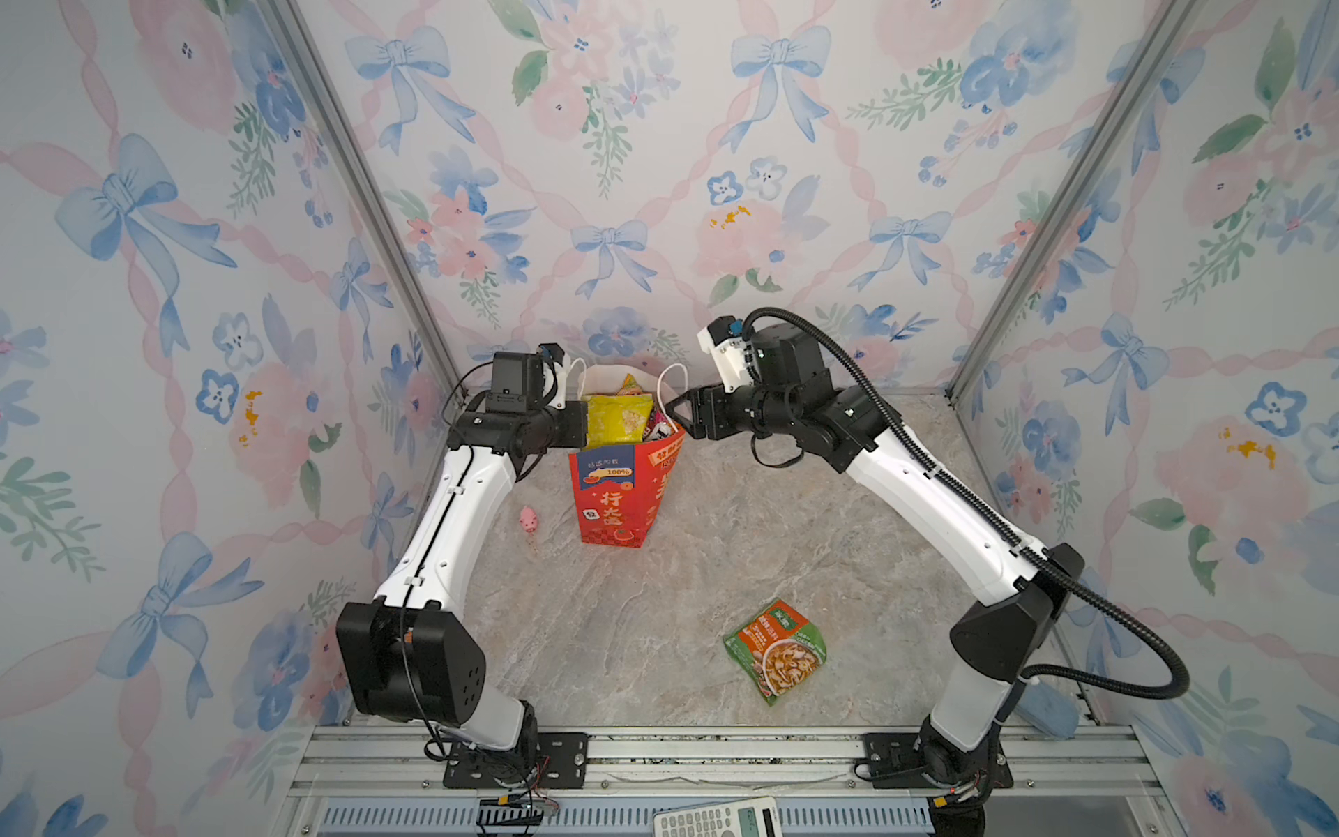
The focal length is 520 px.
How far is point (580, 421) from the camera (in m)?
0.73
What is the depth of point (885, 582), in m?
0.94
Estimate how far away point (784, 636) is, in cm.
87.1
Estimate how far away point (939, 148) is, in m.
0.86
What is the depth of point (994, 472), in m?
1.13
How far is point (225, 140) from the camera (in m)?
0.62
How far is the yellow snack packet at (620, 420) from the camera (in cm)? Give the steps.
Endpoints: (620, 394), (620, 446)
Physical span ≈ 8.8 cm
Span in pixels = 446 - 394 = 52 px
Depth = focal length · physical span / span in pixels = 520 · 8.8 / 52 = 88.0 cm
